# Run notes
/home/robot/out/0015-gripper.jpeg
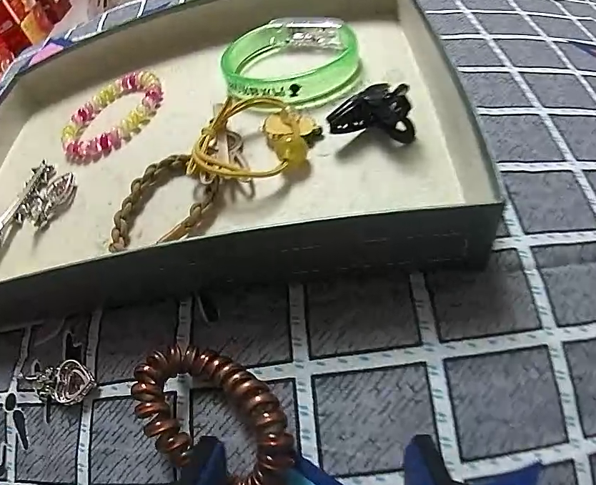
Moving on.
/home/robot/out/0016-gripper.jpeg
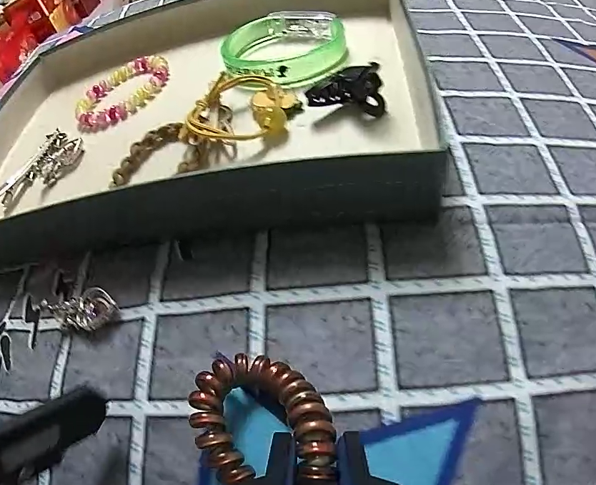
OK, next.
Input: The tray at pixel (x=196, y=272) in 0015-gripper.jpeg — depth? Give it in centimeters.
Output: 14.9 cm
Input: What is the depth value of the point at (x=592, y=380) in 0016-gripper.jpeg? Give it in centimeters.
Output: 11.6 cm
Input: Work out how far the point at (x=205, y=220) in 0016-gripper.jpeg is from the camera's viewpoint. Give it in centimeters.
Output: 17.3 cm
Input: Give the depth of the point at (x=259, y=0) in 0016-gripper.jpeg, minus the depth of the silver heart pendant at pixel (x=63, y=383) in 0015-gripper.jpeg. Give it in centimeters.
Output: 13.4 cm
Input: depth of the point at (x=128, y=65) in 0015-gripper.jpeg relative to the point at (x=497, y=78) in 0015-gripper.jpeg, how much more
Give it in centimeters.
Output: 7.3 cm
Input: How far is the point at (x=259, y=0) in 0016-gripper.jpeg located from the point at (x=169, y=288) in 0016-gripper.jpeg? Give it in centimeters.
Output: 23.0 cm
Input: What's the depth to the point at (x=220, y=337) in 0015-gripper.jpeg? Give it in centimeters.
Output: 15.2 cm
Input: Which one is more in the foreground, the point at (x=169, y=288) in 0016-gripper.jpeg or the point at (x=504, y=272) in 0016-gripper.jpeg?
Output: the point at (x=504, y=272) in 0016-gripper.jpeg
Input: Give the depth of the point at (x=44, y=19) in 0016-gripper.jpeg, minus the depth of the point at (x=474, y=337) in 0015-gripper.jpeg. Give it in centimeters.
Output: 180.6 cm
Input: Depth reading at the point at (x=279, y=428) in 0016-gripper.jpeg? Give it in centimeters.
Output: 12.8 cm
